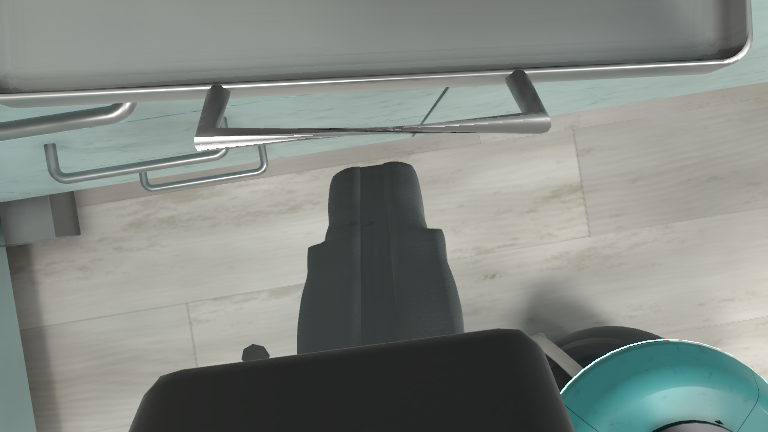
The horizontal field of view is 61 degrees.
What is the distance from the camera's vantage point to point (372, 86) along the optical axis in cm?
17.8

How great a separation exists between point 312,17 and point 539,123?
0.073 metres

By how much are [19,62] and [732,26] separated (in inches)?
7.86

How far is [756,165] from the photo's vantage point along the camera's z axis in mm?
1208

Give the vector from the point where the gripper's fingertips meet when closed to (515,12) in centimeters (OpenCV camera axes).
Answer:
(4.0, -5.3, 1.8)

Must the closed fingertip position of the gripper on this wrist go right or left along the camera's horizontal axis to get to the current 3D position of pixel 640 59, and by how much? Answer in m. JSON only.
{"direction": "right", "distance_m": 0.076}

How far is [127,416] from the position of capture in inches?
45.86

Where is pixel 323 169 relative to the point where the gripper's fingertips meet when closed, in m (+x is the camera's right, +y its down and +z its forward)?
(-0.107, -0.078, 1.008)

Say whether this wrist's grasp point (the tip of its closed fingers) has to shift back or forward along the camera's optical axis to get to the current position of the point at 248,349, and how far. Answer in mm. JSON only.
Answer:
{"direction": "back", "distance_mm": 115}

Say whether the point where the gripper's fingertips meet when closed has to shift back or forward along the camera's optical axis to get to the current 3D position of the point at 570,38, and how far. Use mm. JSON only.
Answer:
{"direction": "forward", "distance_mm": 19}

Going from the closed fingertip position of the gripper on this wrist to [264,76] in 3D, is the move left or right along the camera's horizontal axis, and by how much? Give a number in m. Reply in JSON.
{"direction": "left", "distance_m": 0.032}

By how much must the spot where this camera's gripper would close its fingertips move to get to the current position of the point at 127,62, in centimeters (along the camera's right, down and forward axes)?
(-7.0, -3.7, 1.4)

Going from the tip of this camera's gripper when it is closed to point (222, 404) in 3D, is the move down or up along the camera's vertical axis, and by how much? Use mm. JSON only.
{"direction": "down", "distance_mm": 19}

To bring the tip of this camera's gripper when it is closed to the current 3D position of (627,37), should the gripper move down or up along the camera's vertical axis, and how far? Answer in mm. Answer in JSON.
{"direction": "up", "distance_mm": 46}

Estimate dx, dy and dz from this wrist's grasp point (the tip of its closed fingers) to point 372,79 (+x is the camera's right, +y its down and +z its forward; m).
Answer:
(-0.001, -0.030, 0.004)

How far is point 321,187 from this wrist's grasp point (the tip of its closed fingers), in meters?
1.015

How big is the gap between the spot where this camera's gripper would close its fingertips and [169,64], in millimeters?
71

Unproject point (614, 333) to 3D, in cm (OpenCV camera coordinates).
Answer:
(35.2, 18.0, 99.5)

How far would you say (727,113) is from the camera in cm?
120.5

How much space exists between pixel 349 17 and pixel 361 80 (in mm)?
24
